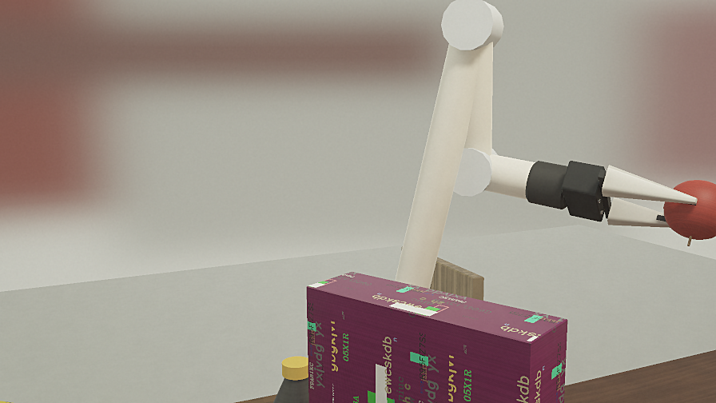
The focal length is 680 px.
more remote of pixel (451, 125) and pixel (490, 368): pixel (451, 125)
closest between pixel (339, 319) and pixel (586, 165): pixel (339, 319)
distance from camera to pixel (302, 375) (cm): 68.6
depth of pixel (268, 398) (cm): 236.3
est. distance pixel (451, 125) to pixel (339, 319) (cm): 29.1
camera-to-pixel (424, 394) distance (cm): 49.3
